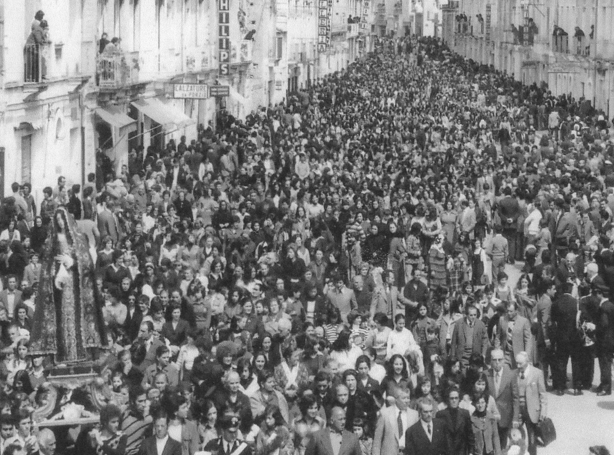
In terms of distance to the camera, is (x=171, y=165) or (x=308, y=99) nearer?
(x=171, y=165)

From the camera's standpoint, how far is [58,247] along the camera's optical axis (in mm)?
14381

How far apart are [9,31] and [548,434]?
18410 mm

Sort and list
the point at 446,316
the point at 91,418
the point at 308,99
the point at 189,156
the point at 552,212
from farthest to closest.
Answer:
the point at 308,99
the point at 189,156
the point at 552,212
the point at 446,316
the point at 91,418

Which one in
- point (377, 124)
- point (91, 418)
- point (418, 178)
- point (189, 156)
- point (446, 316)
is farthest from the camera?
point (377, 124)

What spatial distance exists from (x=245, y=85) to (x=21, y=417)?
45.9 meters

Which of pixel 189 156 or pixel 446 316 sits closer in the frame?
pixel 446 316

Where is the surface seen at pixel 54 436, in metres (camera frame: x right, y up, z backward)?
(-1.88, -1.56, -12.29)

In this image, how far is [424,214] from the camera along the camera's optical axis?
79.5 feet

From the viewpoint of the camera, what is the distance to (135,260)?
69.4 ft

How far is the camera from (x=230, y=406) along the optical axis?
13.2 meters

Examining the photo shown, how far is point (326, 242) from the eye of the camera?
911 inches

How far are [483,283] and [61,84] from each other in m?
14.8

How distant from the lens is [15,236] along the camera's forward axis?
2332 centimetres

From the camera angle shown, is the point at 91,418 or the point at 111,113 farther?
the point at 111,113

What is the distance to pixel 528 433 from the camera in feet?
48.4

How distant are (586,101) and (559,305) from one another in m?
41.1

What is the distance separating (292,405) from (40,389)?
2.59 m

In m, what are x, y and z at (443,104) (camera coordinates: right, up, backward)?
(4.74, 4.30, -57.47)

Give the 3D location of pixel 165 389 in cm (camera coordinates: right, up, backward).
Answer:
(-115, -132, -1350)

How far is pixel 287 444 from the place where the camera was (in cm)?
1263

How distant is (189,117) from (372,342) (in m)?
28.7

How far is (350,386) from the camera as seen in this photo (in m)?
13.9
